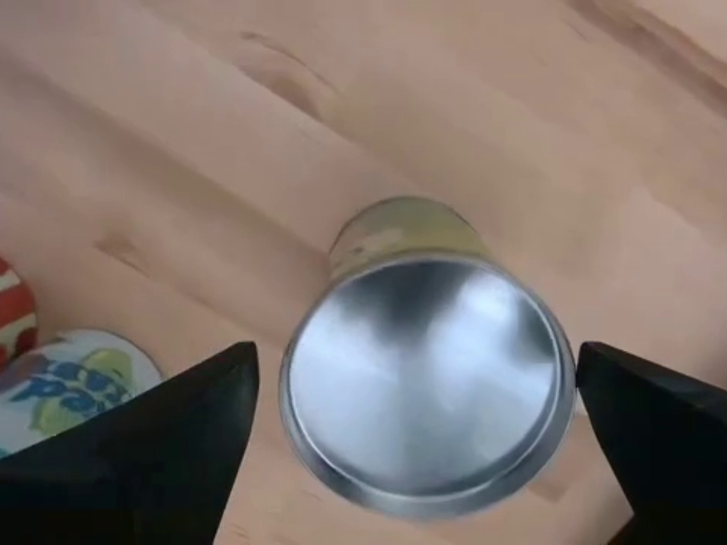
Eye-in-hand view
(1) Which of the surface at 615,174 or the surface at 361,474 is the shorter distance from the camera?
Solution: the surface at 361,474
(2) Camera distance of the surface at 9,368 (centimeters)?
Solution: approximately 18 cm
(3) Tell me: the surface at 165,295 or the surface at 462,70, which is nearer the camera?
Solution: the surface at 462,70
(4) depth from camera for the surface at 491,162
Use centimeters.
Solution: approximately 19 cm
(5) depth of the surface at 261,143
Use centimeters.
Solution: approximately 19 cm
